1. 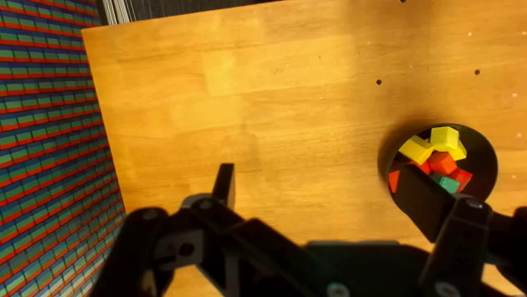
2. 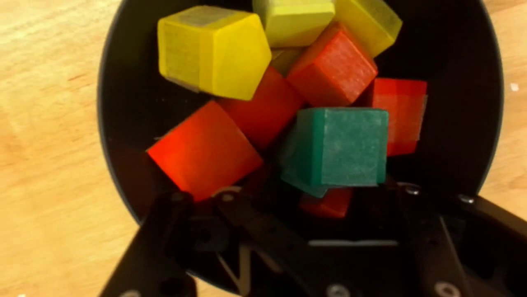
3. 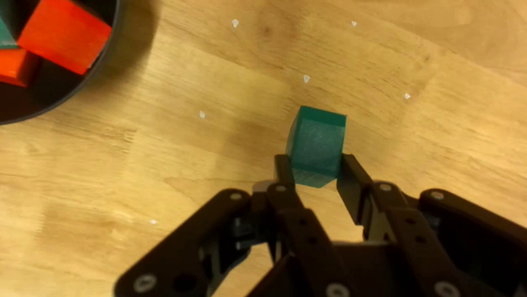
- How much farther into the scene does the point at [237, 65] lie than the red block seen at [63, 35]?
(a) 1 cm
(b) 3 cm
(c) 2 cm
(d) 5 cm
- (d)
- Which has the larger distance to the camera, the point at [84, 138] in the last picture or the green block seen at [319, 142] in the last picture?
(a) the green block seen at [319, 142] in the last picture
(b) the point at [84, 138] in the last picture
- (b)
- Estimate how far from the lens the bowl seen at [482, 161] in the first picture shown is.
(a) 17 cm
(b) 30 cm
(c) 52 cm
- (c)
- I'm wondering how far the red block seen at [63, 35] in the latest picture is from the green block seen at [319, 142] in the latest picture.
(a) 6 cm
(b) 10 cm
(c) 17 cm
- (c)
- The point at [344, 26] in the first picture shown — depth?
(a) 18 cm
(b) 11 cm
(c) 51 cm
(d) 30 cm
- (c)
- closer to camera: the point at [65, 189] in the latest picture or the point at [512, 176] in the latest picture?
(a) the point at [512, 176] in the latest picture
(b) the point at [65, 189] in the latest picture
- (b)
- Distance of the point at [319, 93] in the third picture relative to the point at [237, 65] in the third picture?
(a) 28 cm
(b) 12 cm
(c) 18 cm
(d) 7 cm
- (d)
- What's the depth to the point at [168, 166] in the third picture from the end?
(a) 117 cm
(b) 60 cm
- (b)
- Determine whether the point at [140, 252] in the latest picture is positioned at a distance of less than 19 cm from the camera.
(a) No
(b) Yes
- (a)
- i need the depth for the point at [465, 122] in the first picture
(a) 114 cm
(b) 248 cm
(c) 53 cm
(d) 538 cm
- (c)
